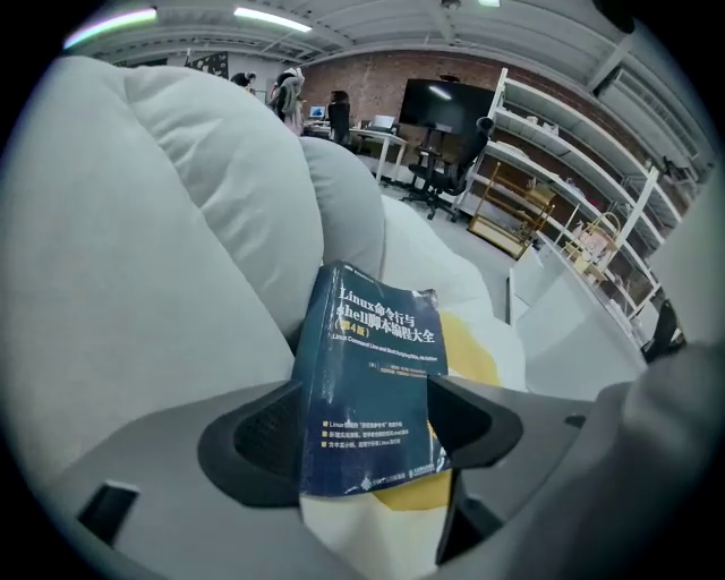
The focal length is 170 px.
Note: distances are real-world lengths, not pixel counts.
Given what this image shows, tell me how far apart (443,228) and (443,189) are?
42.2 centimetres

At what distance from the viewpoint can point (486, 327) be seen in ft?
1.145

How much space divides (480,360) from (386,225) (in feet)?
1.145

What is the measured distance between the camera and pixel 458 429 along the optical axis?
76 millimetres

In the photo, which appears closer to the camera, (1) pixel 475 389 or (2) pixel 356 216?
(1) pixel 475 389

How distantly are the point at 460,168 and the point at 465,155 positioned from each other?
0.131 m

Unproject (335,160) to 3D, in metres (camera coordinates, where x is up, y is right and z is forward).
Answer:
(0.206, -0.045, 0.226)

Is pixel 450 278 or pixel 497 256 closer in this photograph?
pixel 450 278

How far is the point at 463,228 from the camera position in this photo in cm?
167.7

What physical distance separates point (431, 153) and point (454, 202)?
746 mm

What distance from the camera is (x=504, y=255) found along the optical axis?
4.708 ft

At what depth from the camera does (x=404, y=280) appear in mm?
374

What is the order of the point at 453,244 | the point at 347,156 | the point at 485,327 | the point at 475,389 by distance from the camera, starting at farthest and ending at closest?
the point at 453,244 > the point at 485,327 > the point at 347,156 > the point at 475,389

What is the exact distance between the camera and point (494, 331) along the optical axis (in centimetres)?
35.1

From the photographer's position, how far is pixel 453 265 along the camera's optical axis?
0.384 meters

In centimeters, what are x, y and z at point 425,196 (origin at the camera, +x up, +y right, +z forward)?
(104.2, 65.8, 166.1)

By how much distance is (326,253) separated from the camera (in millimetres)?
261
